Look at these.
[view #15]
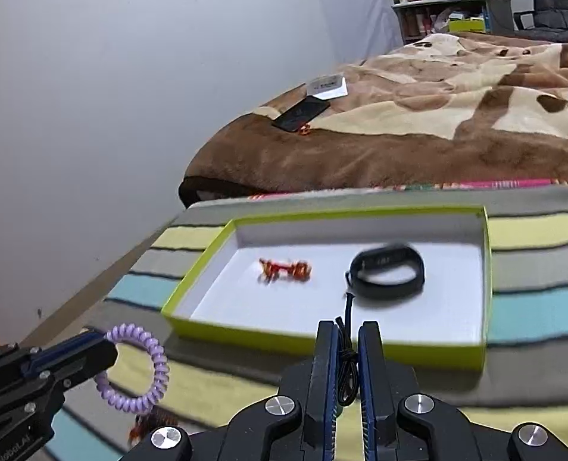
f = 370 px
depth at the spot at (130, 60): 1.37 m
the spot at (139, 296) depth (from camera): 0.43 m
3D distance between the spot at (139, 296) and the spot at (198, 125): 1.37 m
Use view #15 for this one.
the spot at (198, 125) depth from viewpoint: 1.65 m
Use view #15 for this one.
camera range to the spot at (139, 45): 1.37 m
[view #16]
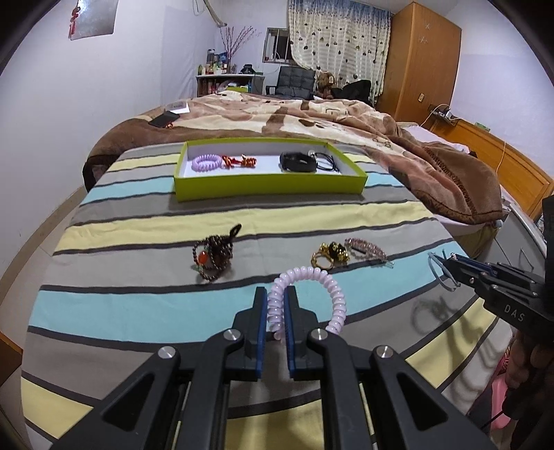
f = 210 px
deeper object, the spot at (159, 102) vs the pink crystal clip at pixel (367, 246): The spot at (159, 102)
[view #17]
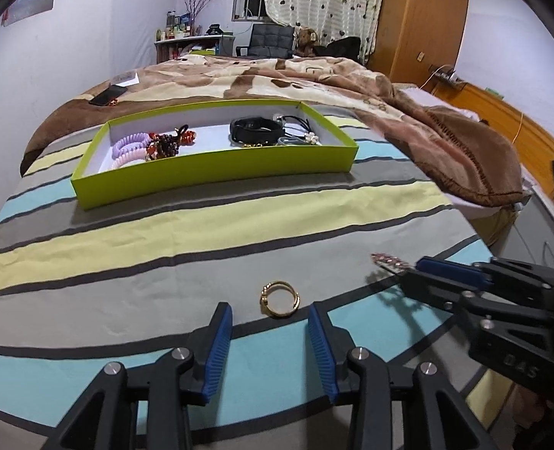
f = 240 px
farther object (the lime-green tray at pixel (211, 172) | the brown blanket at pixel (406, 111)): The brown blanket
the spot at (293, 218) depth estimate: 0.18 m
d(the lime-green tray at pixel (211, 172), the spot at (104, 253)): 0.11 m
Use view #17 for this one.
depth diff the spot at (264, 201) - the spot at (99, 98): -0.36 m
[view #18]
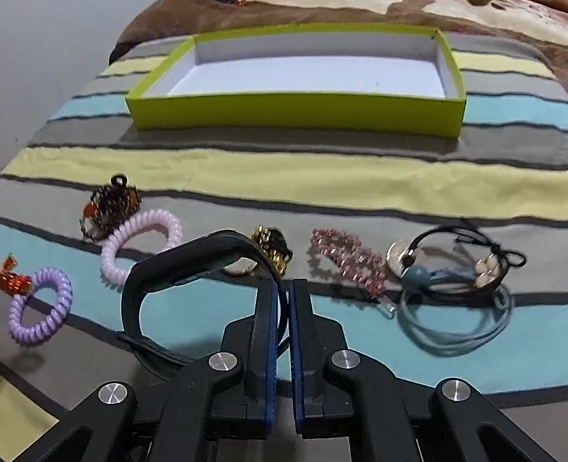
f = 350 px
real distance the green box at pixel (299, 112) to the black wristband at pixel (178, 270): 0.17 m
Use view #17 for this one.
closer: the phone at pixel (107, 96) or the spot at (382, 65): The phone at pixel (107, 96)
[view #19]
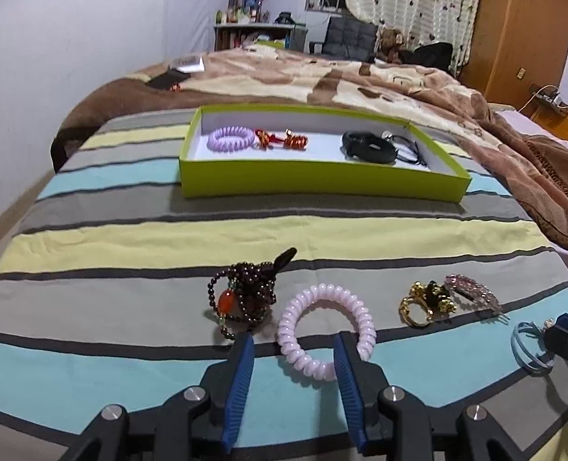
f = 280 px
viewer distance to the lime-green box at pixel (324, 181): 0.23 m
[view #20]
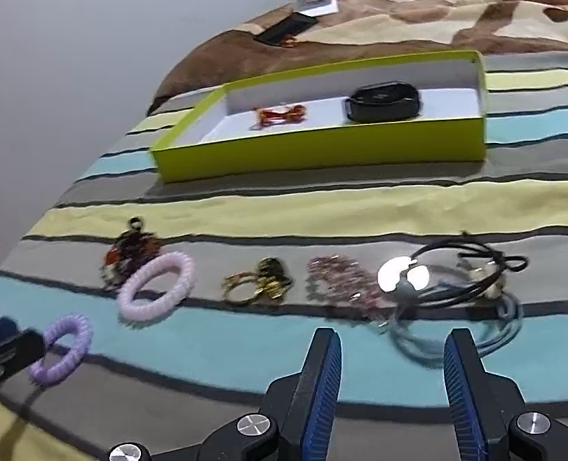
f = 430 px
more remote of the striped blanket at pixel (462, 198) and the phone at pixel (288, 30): The phone
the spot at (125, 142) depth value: 0.53 m
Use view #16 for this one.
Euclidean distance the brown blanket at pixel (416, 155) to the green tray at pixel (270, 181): 0.94 m
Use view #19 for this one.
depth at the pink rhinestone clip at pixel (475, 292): 0.17 m
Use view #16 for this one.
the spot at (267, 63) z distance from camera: 2.04 m
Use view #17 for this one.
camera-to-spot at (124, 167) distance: 0.15 m
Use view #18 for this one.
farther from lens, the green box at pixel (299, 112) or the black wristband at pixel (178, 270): The green box
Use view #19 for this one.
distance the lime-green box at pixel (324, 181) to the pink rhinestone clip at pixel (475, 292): 0.15 m
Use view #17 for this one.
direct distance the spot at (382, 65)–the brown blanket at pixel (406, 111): 1.26 m
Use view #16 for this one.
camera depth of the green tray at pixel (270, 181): 0.26 m
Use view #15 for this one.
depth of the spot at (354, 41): 2.07 m
